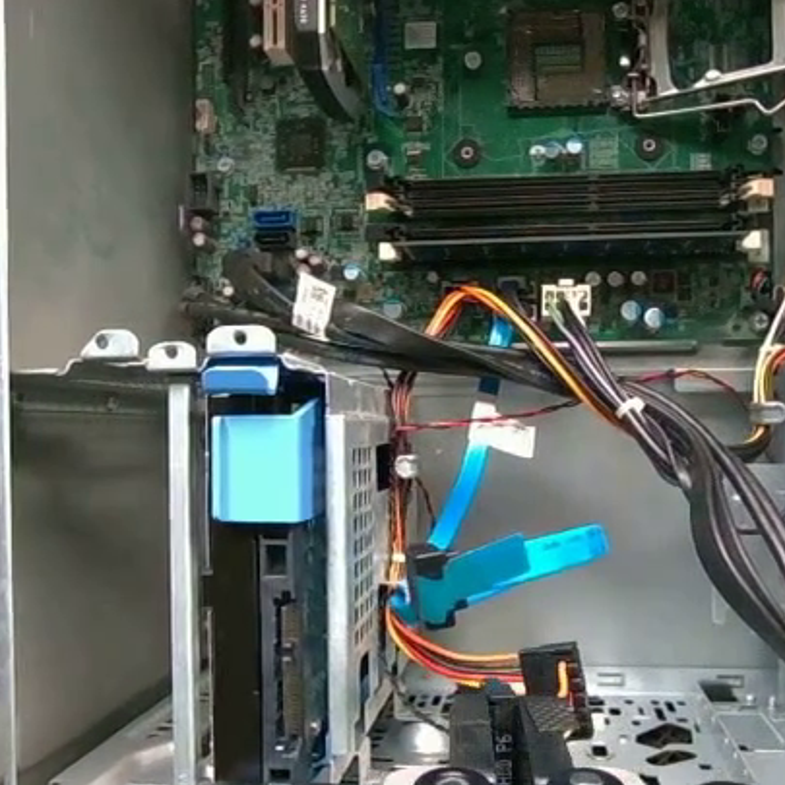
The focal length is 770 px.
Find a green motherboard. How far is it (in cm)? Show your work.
Location: (485, 146)
Edges: (197, 134), (774, 158)
Size in pixels = √((774 - 197)² + (158 - 134)²) = 577 px
True size ≈ 24.3 cm
Depth = focal length · true size / size in pixels = 770 · 24.3 / 577 = 32.4 cm
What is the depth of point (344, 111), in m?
0.292
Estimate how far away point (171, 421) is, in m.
0.193
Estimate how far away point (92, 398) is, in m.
0.260
